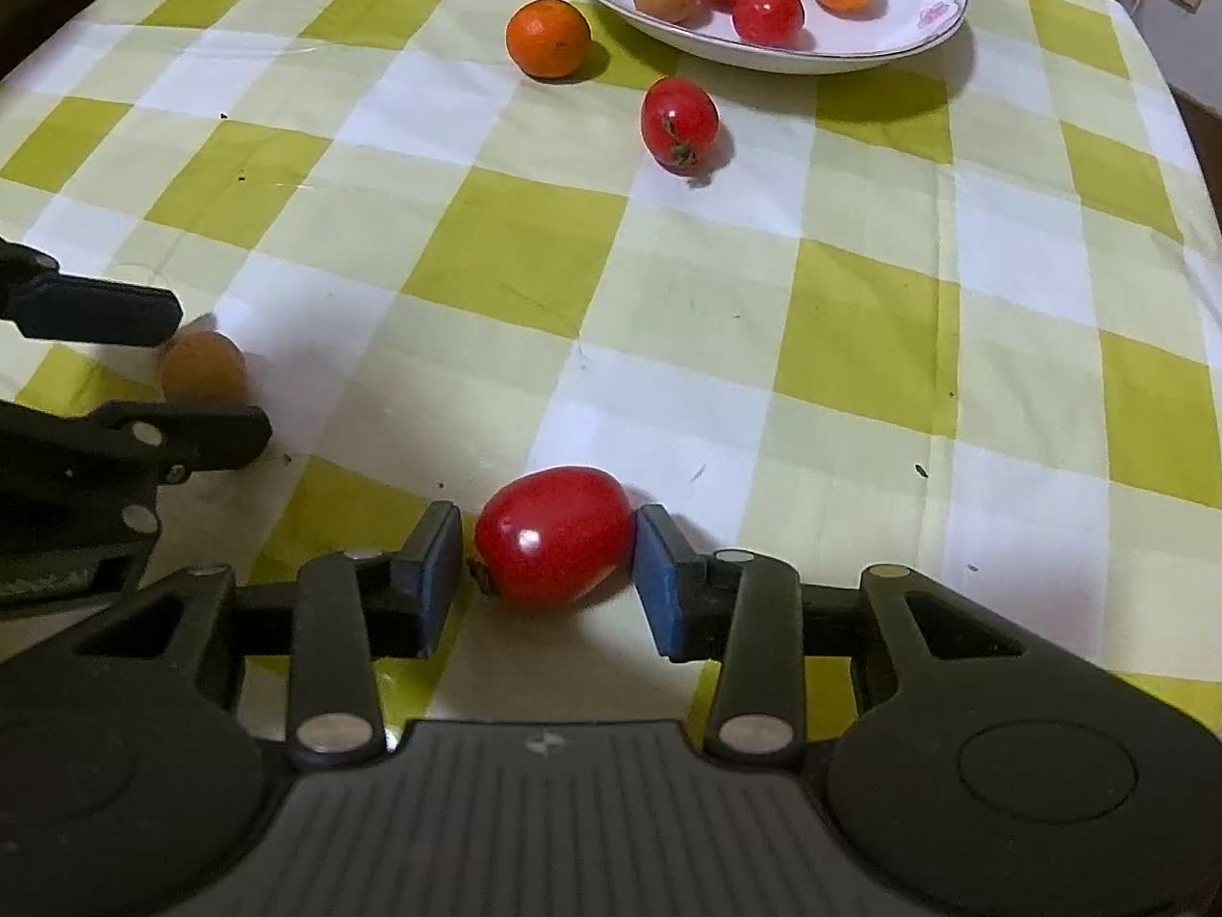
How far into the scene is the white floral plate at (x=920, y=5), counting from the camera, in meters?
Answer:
Close to 0.254 meters.
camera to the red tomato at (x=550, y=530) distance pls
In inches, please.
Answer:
I'd say 5.2 inches.
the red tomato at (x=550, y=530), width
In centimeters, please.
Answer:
Just about 3.1 centimeters.
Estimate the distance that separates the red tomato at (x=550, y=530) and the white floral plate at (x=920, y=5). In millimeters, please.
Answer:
About 275 millimeters, straight-line.
